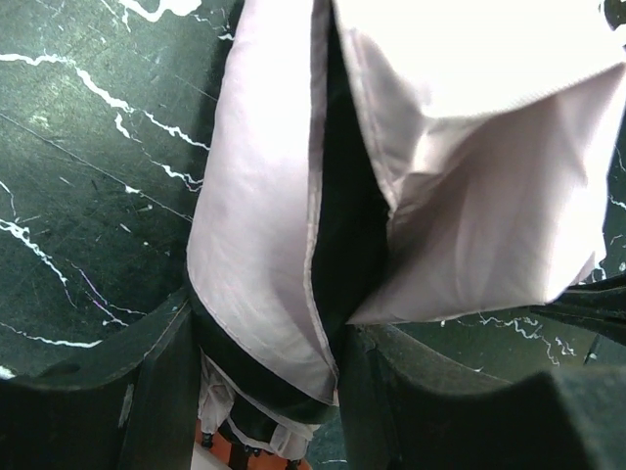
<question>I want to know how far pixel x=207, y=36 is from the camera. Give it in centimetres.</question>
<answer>That's 13.9 cm.</answer>
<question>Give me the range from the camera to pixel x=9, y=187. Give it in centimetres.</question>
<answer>Looks like 11.5 cm.</answer>
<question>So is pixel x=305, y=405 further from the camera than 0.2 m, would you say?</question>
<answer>no</answer>
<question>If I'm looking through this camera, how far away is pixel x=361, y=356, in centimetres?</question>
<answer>Roughly 9.6 cm from the viewpoint.</answer>
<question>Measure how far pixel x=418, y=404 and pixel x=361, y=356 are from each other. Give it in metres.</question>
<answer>~0.036 m</answer>
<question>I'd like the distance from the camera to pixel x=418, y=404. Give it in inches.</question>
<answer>It's roughly 2.4 in from the lens.</answer>
